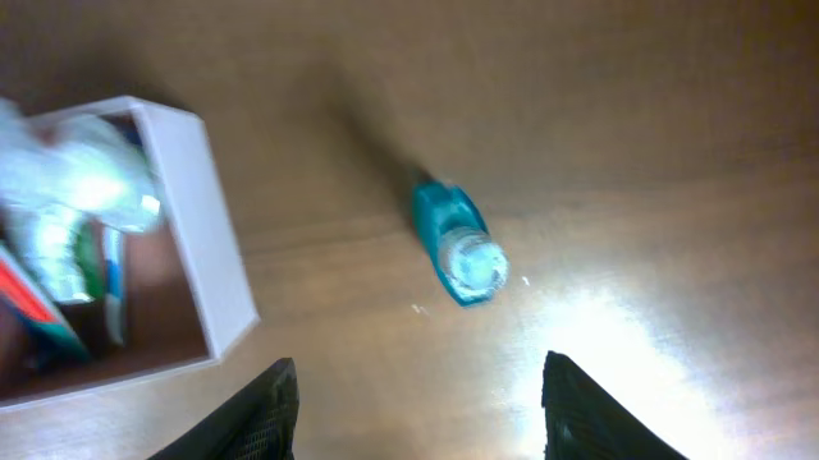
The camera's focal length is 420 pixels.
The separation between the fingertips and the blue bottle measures 12.0 cm.
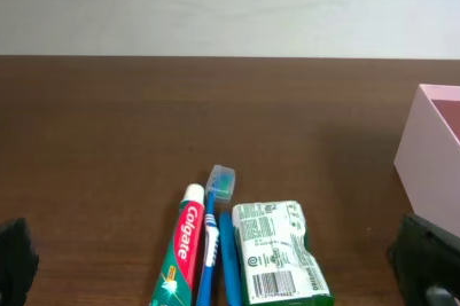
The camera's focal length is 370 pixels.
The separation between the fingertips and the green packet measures 16.7 cm.
